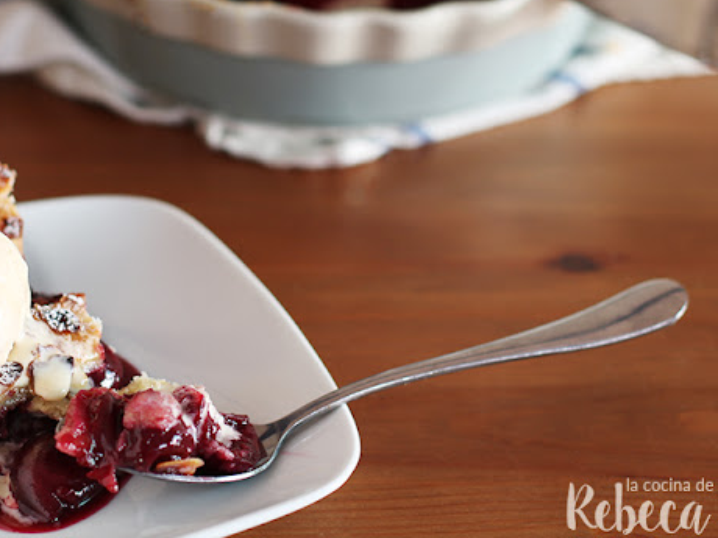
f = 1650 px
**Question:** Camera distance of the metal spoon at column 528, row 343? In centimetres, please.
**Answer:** ~47.4 cm

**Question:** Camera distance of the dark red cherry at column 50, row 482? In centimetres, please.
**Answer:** ~44.0 cm

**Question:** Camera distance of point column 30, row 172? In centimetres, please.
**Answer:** ~62.2 cm

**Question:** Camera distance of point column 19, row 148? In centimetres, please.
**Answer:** ~63.7 cm

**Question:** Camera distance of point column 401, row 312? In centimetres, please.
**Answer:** ~54.4 cm

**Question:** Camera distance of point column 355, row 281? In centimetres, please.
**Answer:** ~56.0 cm

